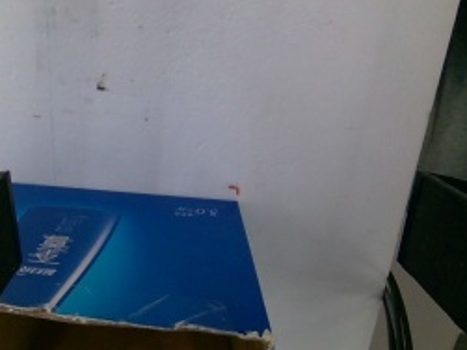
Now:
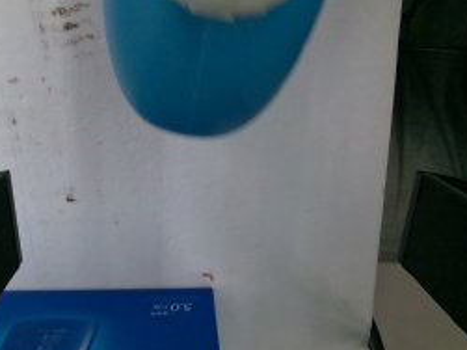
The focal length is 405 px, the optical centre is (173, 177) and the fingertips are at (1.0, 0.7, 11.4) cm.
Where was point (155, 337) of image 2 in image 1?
[181, 231]
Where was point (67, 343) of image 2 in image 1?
[88, 227]
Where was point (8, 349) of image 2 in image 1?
[26, 224]
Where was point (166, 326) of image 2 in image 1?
[190, 227]
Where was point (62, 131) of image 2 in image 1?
[102, 9]
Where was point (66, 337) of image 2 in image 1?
[86, 222]
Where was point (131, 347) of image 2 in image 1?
[156, 236]
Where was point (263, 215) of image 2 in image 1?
[301, 127]
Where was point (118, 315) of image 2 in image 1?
[140, 211]
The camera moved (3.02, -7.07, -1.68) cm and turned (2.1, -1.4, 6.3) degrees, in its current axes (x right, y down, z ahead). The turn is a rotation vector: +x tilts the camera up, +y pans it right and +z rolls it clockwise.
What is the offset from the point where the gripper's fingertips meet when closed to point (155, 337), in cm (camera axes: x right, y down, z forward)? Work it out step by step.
Match in image 1: (181, 231)
Lens distortion: small
With the camera's turn undone = (181, 231) rotated by (-2.1, 1.4, -6.3) degrees = (198, 244)
Parallax in y = 244 - 337 = -93 px
Pixels from centre = 244 - 177 = 67 px
Depth = (focal length * move down - pixels from centre * move ahead) / parallax = (405 * (-7.07) - 67 * (-1.68)) / (-93) = (-2863.35 - (-112.56)) / (-93) = -2750.79 / (-93) = 29.6 cm
Right of the camera = (x - centre x) * depth / focal length = (155 - 173) * 29.6 / 405 = -1.3 cm
Down from the camera = (y - centre y) * depth / focal length = (337 - 177) * 29.6 / 405 = 11.7 cm
From the fingertips = (right, down, depth) - fingertips = (-1.3, 11.7, 29.6) - (1.0, 0.7, 11.4) = (-2.3, 11.0, 18.2) cm
Between the fingers? no
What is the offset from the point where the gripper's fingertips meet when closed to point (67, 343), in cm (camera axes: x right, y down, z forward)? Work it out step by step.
Match in image 1: (88, 227)
Lens distortion: small
With the camera's turn undone = (88, 227) rotated by (-2.1, 1.4, -6.3) degrees = (105, 250)
Parallax in y = 250 - 343 = -93 px
Pixels from centre = 250 - 177 = 73 px
Depth = (focal length * move down - pixels from centre * move ahead) / parallax = (405 * (-7.07) - 73 * (-1.68)) / (-93) = (-2863.35 - (-122.64)) / (-93) = -2740.71 / (-93) = 29.5 cm
Right of the camera = (x - centre x) * depth / focal length = (67 - 173) * 29.5 / 405 = -7.7 cm
Down from the camera = (y - centre y) * depth / focal length = (343 - 177) * 29.5 / 405 = 12.1 cm
From the fingertips = (right, down, depth) - fingertips = (-7.7, 12.1, 29.5) - (1.0, 0.7, 11.4) = (-8.7, 11.4, 18.1) cm
Between the fingers? no
